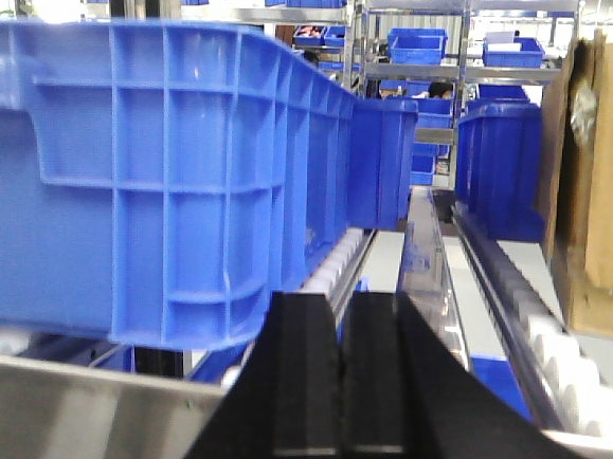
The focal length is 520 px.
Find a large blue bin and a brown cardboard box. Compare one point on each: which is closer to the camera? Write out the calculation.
Large blue bin: at (159, 141), depth ≈ 27.0 cm
Brown cardboard box: at (608, 189), depth ≈ 34.6 cm
Compare the depths: 27.0 < 34.6
Closer: large blue bin
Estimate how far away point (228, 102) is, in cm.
27.0
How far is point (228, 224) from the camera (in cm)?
28.2
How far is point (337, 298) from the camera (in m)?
0.48
